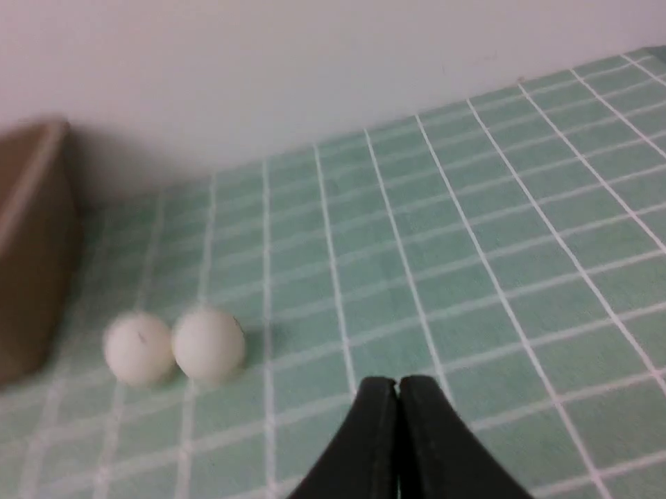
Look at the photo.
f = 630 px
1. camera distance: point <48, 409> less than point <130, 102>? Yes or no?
yes
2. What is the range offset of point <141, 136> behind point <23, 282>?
Point <141, 136> is 0.147m farther back.
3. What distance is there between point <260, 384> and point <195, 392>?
That's roughly 0.042m.
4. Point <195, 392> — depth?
I'd estimate 0.372m.
